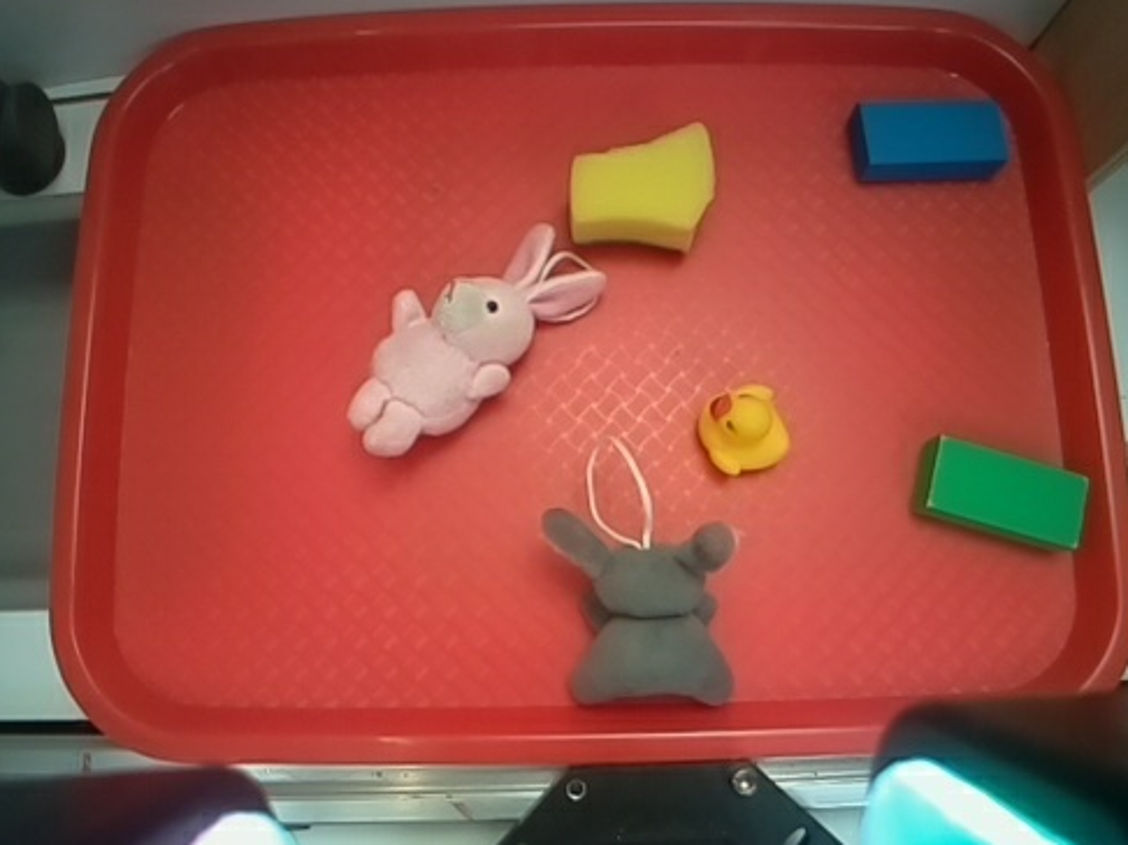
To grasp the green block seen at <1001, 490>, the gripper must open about 0.032 m.
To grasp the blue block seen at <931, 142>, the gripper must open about 0.032 m.
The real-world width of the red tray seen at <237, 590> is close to 0.410 m.
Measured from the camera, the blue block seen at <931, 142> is 0.300 m away.
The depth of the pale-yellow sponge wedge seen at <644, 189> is 0.281 m.
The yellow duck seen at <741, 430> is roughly 0.029 m across.
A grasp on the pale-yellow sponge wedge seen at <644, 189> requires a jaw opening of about 0.037 m.
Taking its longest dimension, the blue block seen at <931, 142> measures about 0.064 m.
